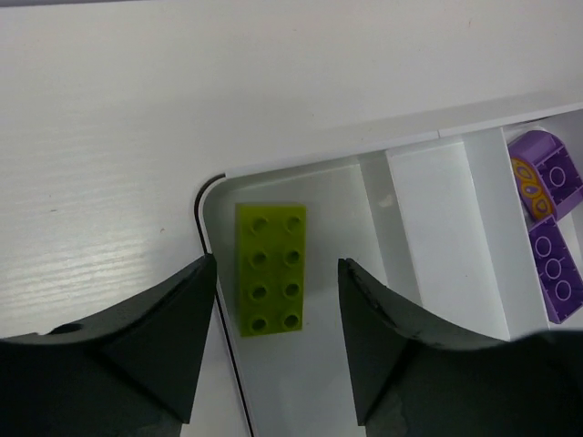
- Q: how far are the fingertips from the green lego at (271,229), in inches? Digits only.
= 1.4
